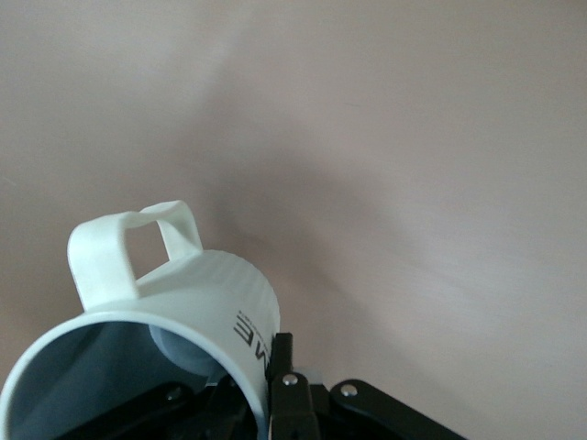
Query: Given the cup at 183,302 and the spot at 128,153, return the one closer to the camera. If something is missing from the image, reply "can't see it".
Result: cup at 183,302
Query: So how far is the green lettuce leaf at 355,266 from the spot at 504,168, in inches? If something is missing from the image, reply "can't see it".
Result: can't see it
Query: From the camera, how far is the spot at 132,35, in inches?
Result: 11.6
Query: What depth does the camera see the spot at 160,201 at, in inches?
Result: 11.7
